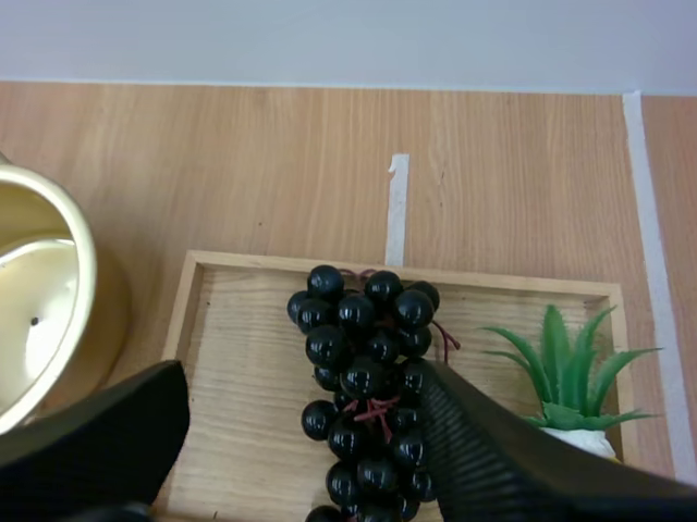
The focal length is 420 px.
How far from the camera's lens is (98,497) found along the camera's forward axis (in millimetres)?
78

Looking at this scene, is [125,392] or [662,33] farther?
[662,33]

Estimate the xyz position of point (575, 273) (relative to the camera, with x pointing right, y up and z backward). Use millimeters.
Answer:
(142, -5, -266)

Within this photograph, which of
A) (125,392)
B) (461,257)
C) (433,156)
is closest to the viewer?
(125,392)

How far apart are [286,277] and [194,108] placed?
16.6cm

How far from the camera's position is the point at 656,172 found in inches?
11.15

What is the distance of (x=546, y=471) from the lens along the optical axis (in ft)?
0.198

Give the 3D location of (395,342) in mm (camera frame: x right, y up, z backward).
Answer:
(22, -38, -210)

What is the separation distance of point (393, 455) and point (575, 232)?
0.187 meters

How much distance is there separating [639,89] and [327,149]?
9.03 inches

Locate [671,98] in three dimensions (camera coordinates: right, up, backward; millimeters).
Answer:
(230, 120, -300)

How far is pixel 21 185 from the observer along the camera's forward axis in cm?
23.3

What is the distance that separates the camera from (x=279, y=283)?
0.886ft

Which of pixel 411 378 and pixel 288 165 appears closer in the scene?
pixel 411 378

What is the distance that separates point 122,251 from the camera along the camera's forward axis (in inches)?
11.61

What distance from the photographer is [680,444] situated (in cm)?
23.1

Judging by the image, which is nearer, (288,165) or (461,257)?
(461,257)

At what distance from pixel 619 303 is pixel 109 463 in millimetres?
251

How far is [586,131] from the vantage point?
0.297m

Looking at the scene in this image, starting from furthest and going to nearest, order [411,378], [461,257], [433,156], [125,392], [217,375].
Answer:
[433,156], [461,257], [217,375], [411,378], [125,392]

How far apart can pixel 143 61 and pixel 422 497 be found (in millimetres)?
352

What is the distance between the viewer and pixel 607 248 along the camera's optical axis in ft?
0.884

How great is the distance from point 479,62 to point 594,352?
8.28 inches
